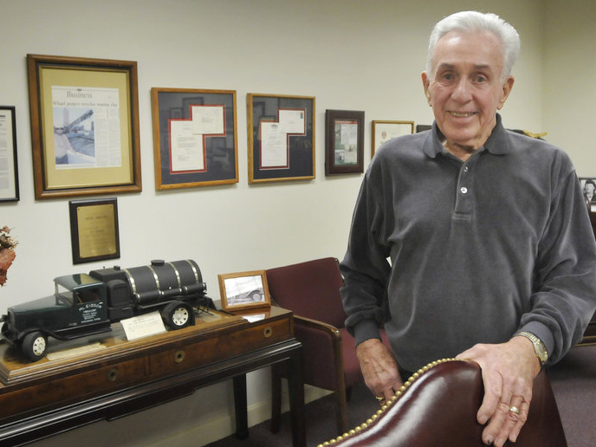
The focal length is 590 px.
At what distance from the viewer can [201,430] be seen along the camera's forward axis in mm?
3087

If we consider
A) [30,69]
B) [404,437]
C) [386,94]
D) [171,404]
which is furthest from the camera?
[386,94]

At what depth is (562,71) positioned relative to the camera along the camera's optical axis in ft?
17.0

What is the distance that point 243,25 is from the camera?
3142 millimetres

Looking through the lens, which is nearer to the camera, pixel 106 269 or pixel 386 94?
pixel 106 269

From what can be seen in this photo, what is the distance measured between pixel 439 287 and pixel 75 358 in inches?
54.2

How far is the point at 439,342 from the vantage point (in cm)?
140

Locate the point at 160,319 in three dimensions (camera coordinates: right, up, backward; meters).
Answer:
(-0.56, -0.39, -2.40)

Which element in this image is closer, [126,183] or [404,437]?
[404,437]

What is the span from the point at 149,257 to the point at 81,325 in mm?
722

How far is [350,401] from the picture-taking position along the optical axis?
3.52 metres

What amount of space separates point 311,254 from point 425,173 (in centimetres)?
219

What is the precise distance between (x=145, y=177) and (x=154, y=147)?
0.15m

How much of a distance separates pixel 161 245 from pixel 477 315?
1927 mm

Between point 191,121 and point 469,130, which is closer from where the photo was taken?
point 469,130

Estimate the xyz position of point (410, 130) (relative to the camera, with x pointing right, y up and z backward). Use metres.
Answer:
(0.78, 0.65, -4.10)

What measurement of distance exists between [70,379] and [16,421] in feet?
0.68

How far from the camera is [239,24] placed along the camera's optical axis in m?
3.12

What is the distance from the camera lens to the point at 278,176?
11.0 feet

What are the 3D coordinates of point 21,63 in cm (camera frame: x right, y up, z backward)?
(-115, 66, -244)

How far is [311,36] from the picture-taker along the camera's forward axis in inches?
136

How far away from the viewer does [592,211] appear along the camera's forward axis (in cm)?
446

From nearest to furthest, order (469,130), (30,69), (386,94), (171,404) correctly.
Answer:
(469,130) < (30,69) < (171,404) < (386,94)
